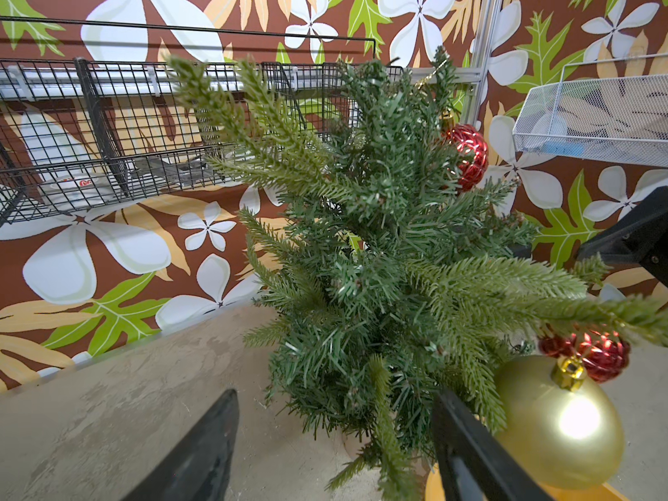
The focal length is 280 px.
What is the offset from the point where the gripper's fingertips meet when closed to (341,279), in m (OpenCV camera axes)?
(0.002, -0.037, 0.038)

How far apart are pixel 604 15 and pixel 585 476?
0.748 metres

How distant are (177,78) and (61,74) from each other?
383 millimetres

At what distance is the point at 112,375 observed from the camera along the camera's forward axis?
17.91 inches

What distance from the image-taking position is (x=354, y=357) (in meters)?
0.202

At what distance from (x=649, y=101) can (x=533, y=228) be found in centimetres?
52.7

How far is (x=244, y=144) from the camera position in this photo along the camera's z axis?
0.428 ft

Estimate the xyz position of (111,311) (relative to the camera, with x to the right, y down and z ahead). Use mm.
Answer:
(-389, 100, 497)

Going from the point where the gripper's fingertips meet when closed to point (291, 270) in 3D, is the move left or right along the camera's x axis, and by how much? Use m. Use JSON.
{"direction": "left", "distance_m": 0.039}

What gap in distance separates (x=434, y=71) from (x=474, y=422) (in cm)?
19.0

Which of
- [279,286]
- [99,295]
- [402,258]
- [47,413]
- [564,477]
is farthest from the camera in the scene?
[99,295]

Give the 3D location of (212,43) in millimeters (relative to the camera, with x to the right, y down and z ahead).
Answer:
(-179, -286, 413)

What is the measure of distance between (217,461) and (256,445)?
0.345 metres

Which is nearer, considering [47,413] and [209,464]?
[209,464]

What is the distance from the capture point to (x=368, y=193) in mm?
170

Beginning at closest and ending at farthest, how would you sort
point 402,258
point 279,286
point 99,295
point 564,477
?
1. point 564,477
2. point 402,258
3. point 279,286
4. point 99,295

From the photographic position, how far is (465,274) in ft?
0.590

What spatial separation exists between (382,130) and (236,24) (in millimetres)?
402

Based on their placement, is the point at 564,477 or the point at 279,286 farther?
the point at 279,286

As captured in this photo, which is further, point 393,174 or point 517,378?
point 393,174

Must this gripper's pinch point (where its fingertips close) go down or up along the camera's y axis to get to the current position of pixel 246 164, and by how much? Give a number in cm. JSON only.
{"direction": "up", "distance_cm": 9.4}

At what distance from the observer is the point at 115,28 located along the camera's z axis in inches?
13.97

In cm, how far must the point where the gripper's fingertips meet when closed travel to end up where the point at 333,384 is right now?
11.5

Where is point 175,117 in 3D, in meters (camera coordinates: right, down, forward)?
(-0.240, -0.189, 0.426)

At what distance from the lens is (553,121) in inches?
24.56

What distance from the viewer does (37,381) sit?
46.3cm

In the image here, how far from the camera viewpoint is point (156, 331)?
1.815 ft
